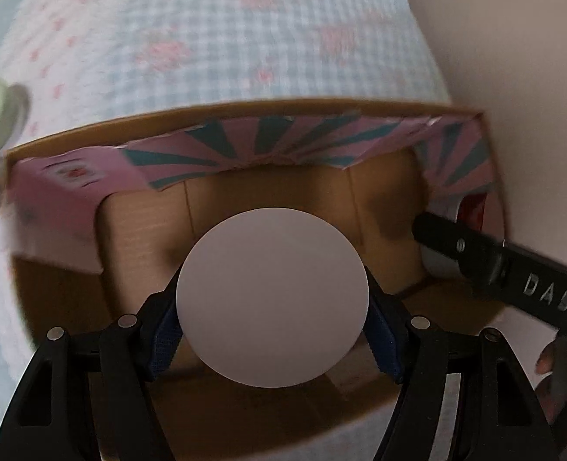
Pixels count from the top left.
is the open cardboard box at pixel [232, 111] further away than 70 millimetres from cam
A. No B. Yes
B.
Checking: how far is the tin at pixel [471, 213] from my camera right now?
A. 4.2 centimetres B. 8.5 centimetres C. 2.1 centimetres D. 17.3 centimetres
D.
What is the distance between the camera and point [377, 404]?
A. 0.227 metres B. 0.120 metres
B.
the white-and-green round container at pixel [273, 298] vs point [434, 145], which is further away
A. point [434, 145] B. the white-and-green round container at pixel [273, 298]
A.
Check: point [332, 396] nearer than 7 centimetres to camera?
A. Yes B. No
B.
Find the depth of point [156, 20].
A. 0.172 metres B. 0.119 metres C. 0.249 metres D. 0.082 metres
A.
